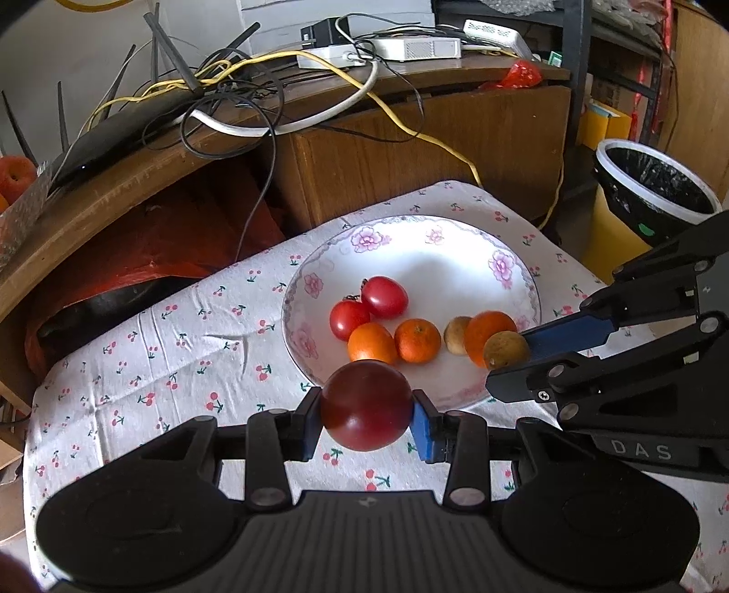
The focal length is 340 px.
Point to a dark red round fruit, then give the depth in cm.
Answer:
(367,402), 13.2 cm

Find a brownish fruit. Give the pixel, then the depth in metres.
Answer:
[457,335], 0.215 metres

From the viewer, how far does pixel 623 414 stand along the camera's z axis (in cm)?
7.3

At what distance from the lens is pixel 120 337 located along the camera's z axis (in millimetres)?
267

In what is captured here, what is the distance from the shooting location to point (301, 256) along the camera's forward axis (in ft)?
1.00

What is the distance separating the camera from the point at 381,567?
40 mm

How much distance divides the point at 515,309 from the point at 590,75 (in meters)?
0.82

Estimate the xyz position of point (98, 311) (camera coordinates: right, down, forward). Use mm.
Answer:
(-305, -6, 297)

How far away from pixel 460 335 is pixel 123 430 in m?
0.27

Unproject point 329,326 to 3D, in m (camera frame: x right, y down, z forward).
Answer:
(-0.026, 0.007, 0.237)

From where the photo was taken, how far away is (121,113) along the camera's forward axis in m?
0.29

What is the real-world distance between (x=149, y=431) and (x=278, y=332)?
0.14 meters

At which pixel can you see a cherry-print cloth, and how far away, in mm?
(151,346), 262 mm

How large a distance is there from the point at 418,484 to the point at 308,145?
0.922 feet

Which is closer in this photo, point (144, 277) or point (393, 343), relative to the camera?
point (393, 343)

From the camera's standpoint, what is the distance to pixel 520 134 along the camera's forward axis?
1.250 ft

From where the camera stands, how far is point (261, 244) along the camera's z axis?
1.340 feet

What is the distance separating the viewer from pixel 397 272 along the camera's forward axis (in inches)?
11.12

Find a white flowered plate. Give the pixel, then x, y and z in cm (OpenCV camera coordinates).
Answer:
(410, 225), at (3.8, -7.9, 28.7)

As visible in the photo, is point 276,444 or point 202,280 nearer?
point 276,444

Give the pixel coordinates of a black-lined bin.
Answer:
(656, 182)

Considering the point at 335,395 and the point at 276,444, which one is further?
the point at 335,395
